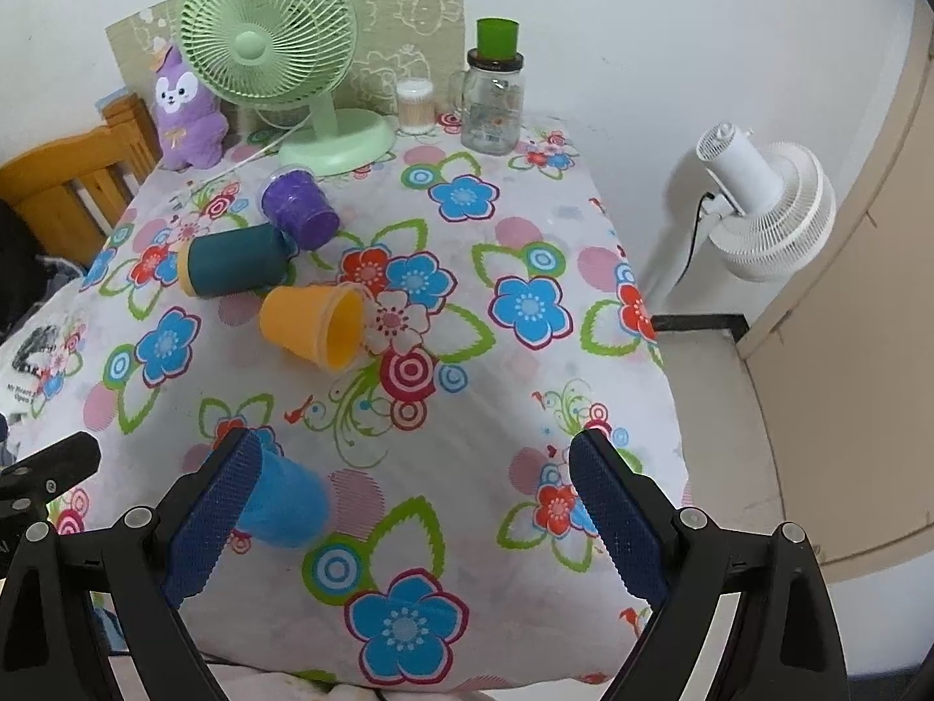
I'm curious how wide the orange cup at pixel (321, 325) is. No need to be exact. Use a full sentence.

For the orange cup at pixel (321, 325), the width is 6 cm.

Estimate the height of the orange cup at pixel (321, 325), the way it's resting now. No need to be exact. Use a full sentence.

As it sits, the orange cup at pixel (321, 325) is 7 cm tall.

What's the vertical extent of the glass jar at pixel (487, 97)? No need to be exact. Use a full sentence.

In this pose, the height of the glass jar at pixel (487, 97) is 13 cm.

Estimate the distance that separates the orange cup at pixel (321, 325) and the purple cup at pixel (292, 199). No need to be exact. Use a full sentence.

In the real scene, the orange cup at pixel (321, 325) and the purple cup at pixel (292, 199) are separated by 17 cm, point to point.

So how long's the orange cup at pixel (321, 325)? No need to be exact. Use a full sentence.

At its longest, the orange cup at pixel (321, 325) measures roughly 9 cm.

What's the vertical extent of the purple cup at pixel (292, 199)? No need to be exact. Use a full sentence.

In this pose, the height of the purple cup at pixel (292, 199) is 7 cm.

